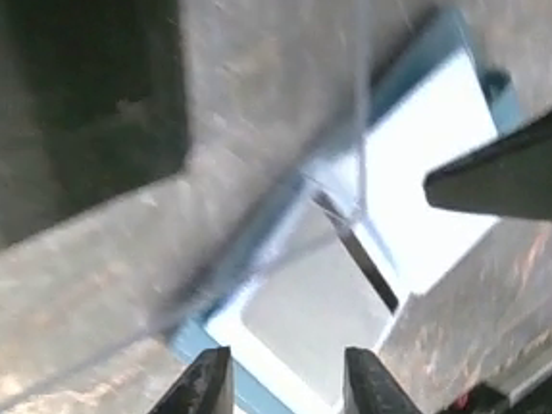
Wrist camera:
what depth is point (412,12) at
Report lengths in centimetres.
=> 29.6cm
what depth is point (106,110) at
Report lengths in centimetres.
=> 23.1cm
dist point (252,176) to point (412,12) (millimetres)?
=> 82mm
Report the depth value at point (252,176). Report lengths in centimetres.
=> 27.7cm
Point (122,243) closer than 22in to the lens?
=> yes
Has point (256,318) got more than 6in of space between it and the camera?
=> yes
